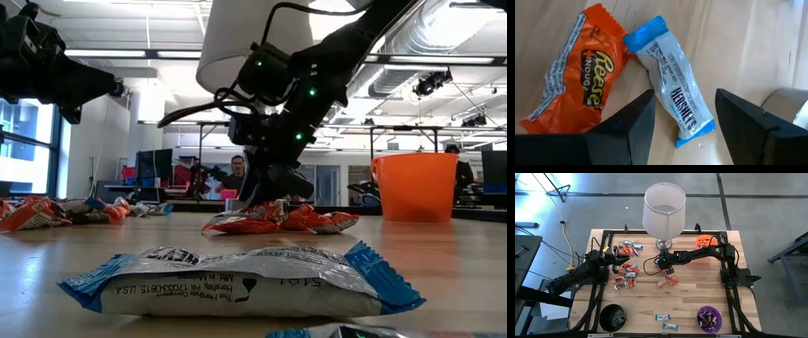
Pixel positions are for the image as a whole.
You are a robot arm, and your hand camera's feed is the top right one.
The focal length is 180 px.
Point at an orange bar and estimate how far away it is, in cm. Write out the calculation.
Pixel: (582, 87)
Endpoints: (553, 62), (609, 92)
Size in pixels = √((609 − 553)² + (92 − 62)²) = 64 px
Actual size ≈ 3.0 cm
Distance = focal length × actual size ÷ size in pixels = 180 × 3.0 ÷ 64 = 8.4 cm
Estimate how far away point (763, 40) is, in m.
0.185
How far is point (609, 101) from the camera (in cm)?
11.0
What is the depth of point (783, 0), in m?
0.206
